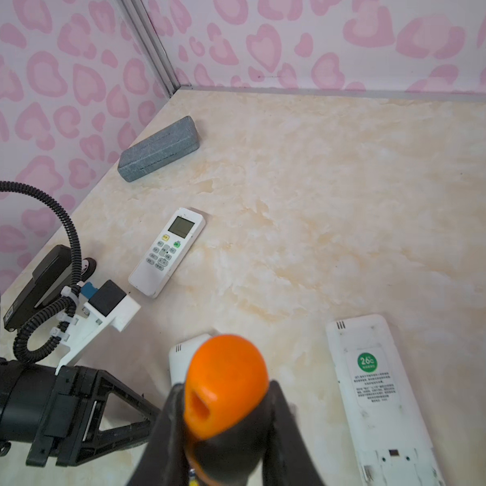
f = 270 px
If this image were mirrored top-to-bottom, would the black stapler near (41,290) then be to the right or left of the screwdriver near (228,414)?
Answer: Left
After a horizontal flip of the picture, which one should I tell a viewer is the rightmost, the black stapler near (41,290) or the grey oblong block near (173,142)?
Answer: The black stapler
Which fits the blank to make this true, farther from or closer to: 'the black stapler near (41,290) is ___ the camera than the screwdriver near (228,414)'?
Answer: Farther from
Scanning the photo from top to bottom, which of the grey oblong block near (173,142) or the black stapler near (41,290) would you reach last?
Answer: The black stapler
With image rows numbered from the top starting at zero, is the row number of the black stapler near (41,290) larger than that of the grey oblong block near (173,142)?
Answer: Yes
